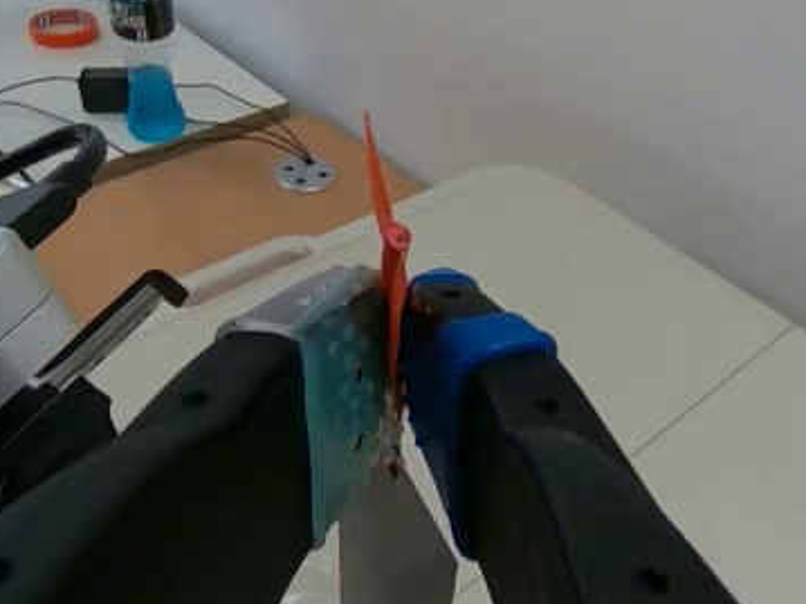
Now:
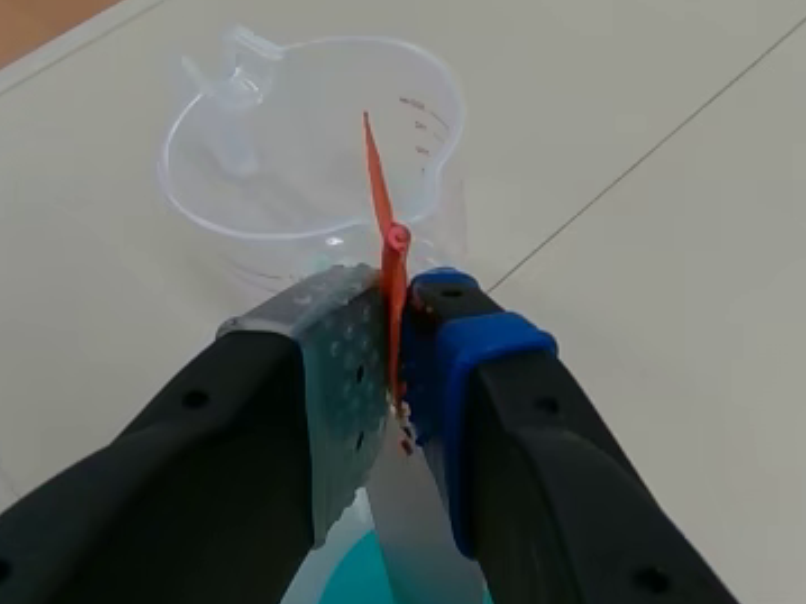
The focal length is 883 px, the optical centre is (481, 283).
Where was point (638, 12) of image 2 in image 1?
hidden
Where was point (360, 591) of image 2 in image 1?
out of view
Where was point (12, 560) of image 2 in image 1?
on the gripper
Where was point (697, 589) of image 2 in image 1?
on the gripper
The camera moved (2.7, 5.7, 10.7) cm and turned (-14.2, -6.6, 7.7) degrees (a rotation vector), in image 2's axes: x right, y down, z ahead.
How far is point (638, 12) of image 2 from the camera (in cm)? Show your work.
Match in image 1: hidden, so can't triangulate
Depth ≈ 42.7 cm
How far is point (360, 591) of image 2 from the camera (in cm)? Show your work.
Match in image 1: out of view, so can't triangulate
Depth ≈ 25.1 cm
